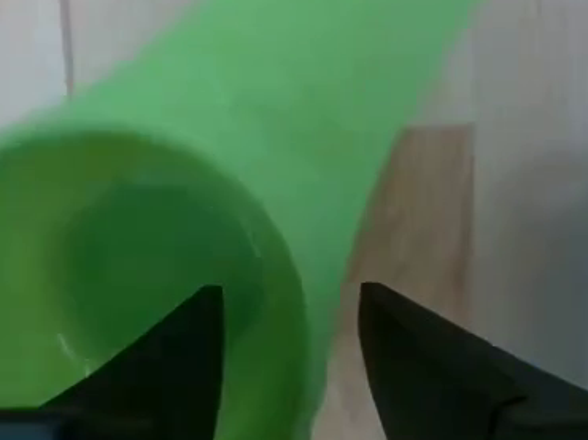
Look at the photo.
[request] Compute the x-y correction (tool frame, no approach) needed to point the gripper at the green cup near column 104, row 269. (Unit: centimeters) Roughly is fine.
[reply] Left by 4 cm, up by 0 cm.
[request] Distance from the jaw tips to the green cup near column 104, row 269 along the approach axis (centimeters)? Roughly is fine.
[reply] ~1 cm.
